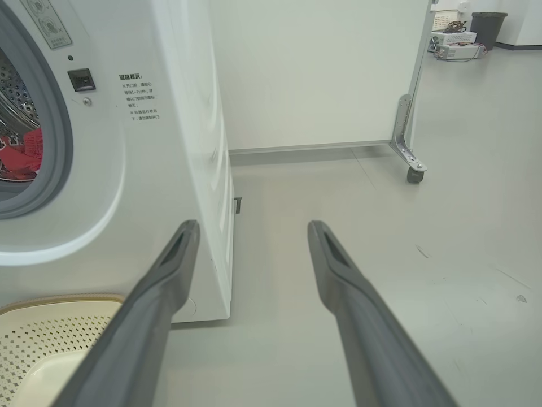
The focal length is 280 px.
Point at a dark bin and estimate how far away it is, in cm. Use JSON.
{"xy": [487, 28], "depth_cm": 204.4}
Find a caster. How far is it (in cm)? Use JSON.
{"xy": [412, 172], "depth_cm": 84.0}
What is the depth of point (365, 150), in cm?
104.7
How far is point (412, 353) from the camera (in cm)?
6.0
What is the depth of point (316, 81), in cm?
81.9
